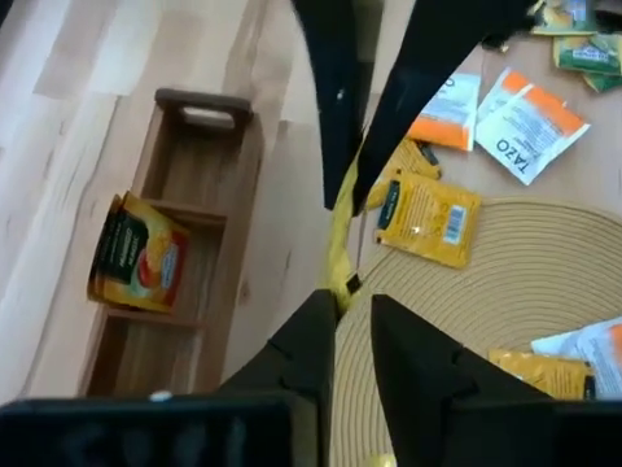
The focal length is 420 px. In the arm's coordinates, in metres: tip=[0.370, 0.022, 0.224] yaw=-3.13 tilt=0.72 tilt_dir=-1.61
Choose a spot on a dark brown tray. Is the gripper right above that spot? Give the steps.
Dark brown tray: pixel (182, 155)
Where the gripper would land: (322, 370)
Offset right in the image ≈ -0.116 m
Offset up in the image ≈ 0.169 m
Image right, in the arm's axes = (cos(yaw), sin(yaw)) = (cos(-3.13), sin(-3.13)) = (-1.000, -0.012)
Image up, in the arm's axes = (-sin(yaw), cos(yaw)) = (0.012, -1.000)
Move = offset right * image right + offset up * image up = -0.116 * (-1.000, -0.012) + 0.169 * (0.012, -1.000) = (0.118, -0.168) m
New position = tip + move = (0.370, 0.022) + (0.118, -0.168) = (0.488, -0.146) m
Distance to move = sqrt(0.118^2 + (-0.168)^2) = 0.205 m
Lined up (within 0.02 m)? 0.205 >= 0.02, so no
